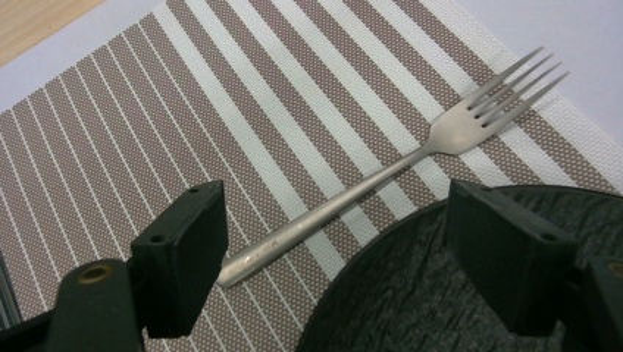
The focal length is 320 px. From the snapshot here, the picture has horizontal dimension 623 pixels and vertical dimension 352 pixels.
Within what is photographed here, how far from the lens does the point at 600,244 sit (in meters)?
0.132

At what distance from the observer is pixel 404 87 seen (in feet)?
0.592

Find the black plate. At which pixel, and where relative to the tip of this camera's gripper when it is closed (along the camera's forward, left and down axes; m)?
[441,292], offset (0.026, -0.048, 0.044)

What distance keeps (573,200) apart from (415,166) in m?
0.068

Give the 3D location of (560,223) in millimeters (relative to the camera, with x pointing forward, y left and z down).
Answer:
(134, -106, 20)

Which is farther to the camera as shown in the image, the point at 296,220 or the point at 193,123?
the point at 193,123

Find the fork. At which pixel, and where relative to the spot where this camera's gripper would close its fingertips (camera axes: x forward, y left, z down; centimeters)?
(397, 169), offset (5.5, -3.6, -1.1)

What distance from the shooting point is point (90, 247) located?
0.182 metres

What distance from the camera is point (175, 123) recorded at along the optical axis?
0.194 m

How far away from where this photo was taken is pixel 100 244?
18.1 cm

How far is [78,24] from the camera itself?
22.6cm

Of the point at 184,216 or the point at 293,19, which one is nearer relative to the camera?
the point at 184,216

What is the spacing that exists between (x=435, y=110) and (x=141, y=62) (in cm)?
18.7

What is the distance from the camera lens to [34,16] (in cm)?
24.1

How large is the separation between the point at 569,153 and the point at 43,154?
0.304 metres

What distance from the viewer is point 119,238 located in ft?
0.593

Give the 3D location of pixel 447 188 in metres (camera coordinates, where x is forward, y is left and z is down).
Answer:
(0.164, -0.070, 0.006)

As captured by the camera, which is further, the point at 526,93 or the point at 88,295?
the point at 526,93

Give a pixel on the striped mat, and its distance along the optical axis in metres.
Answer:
[146, 110], 0.199 metres

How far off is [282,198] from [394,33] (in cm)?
11.8
